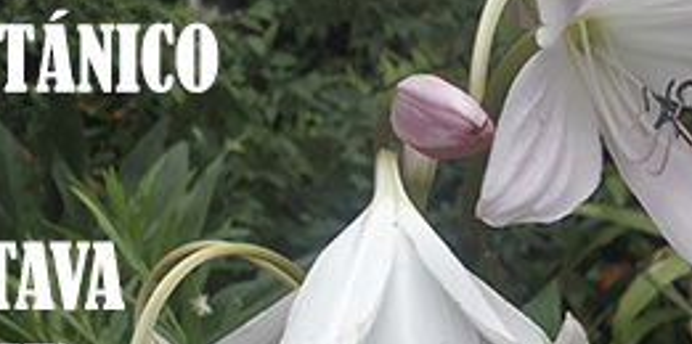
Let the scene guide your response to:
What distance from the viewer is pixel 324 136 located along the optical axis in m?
3.65

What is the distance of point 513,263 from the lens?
138 inches

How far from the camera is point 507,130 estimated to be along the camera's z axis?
0.58 meters

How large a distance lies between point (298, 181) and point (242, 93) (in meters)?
0.28

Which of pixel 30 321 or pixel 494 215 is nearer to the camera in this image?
pixel 494 215

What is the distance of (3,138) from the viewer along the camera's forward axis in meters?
2.67

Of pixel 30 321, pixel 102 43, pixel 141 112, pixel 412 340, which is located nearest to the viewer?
pixel 412 340

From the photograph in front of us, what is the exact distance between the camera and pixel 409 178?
23.0 inches

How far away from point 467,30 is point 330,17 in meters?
0.46

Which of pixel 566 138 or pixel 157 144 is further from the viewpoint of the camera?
pixel 157 144

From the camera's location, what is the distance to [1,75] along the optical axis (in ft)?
11.9

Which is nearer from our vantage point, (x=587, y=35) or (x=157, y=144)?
(x=587, y=35)

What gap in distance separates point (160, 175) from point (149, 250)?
756 mm

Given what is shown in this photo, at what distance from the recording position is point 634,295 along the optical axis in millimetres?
2756

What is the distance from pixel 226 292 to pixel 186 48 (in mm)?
890

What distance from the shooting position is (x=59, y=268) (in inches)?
46.9

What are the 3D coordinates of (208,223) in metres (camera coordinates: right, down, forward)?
(-0.29, 0.11, 2.81)

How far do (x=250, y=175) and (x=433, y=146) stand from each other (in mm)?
2856

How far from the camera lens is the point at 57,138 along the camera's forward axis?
9.12 ft

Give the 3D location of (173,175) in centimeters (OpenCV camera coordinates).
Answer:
(-34, 1, 261)

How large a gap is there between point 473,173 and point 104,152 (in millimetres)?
3547

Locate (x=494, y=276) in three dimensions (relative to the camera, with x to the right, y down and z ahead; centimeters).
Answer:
(8, 5, 66)

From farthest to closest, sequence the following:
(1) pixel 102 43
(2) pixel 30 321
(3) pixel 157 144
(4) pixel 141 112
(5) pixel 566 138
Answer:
(4) pixel 141 112 > (1) pixel 102 43 > (3) pixel 157 144 > (2) pixel 30 321 > (5) pixel 566 138
